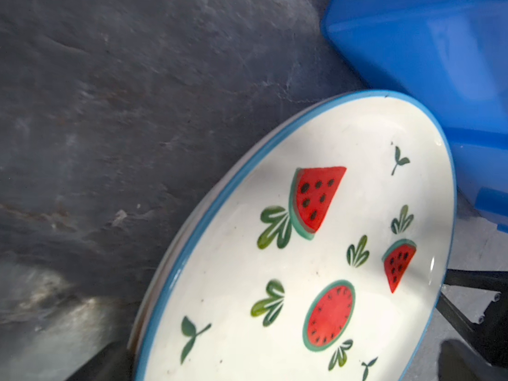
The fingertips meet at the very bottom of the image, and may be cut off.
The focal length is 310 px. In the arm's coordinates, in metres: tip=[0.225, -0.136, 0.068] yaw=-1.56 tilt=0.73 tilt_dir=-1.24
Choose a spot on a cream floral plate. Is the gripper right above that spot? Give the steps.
Cream floral plate: pixel (289, 304)
Going straight down, the gripper lands at: (218, 307)
Error right in the picture ~ 0.038 m
Error up in the picture ~ -0.016 m
Picture right, in the arm's axes = (cos(yaw), sin(yaw)) = (cos(-1.56), sin(-1.56)) = (0.011, -1.000)
Picture up, in the arm's axes = (-sin(yaw), cos(yaw)) = (1.000, 0.011)
Move = error right * picture right + error up * picture up = 0.038 * (0.011, -1.000) + (-0.016) * (1.000, 0.011) = (-0.016, -0.038) m
New position = tip + move = (0.225, -0.136) + (-0.016, -0.038) = (0.209, -0.174) m
Length of the move = sqrt((-0.016)**2 + (-0.038)**2) = 0.041 m
Lined up (within 0.02 m)? 0.041 >= 0.02, so no
